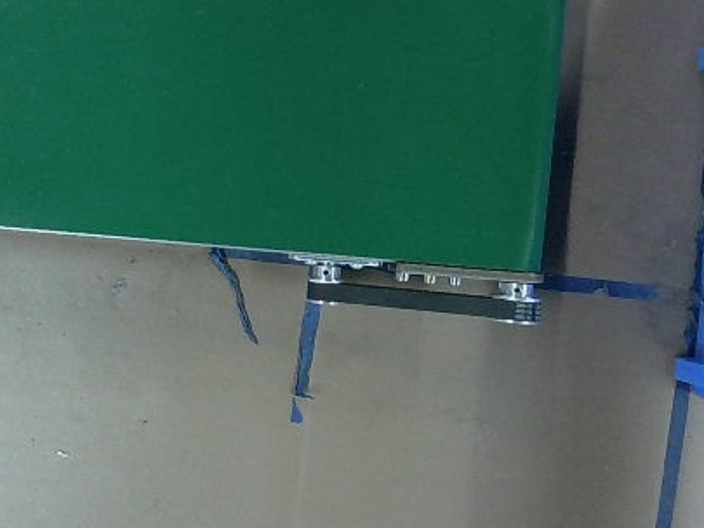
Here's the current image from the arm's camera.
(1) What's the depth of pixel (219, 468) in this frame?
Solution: 486mm from the camera.
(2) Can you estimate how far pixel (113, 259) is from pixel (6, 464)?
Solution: ~140mm
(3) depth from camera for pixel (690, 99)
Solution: About 519mm.
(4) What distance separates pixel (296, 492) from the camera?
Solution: It's 493mm away.
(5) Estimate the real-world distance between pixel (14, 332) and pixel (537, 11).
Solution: About 345mm apart.
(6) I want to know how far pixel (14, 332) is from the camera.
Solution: Depth: 467mm.
